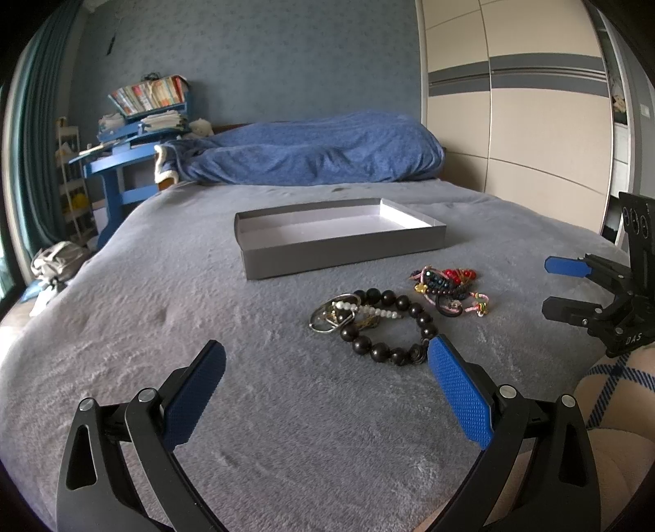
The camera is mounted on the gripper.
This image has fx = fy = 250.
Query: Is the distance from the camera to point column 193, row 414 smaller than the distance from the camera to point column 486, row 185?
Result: yes
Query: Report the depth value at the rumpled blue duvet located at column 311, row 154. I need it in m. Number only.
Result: 1.05
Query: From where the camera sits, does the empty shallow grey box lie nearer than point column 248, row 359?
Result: no
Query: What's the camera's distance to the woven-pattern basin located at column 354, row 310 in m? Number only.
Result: can't see any woven-pattern basin
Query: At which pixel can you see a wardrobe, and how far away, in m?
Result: column 512, row 123, 1.02 m
